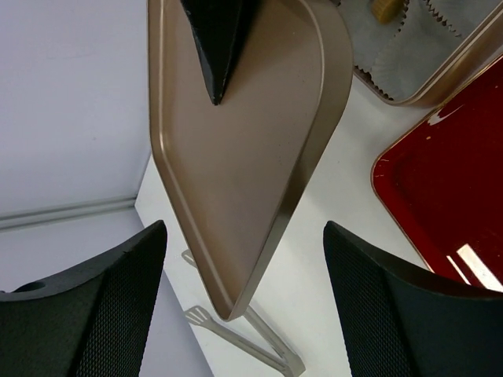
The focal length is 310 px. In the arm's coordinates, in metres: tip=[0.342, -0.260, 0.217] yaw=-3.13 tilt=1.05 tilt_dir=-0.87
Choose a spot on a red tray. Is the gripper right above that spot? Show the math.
Red tray: at (437, 180)
Where the gripper would land: (257, 225)
Error right in the image: about 0.024 m
Error up in the image: about 0.011 m
Image right, in the arm's axes = (cos(yaw), sin(yaw)) = (cos(-3.13), sin(-3.13)) = (-1.000, -0.012)
Image up, in the arm's axes = (-sin(yaw), cos(yaw)) = (0.012, -1.000)
Move = error right * image right + error up * image up = 0.024 * (-1.000, -0.012) + 0.011 * (0.012, -1.000) = (-0.024, -0.011) m
Goal = tip + move = (0.342, -0.260) + (-0.024, -0.011) = (0.318, -0.271) m
Length of the move = sqrt((-0.024)^2 + (-0.011)^2) = 0.026 m
Lined up (within 0.02 m)? 0.026 >= 0.02, so no
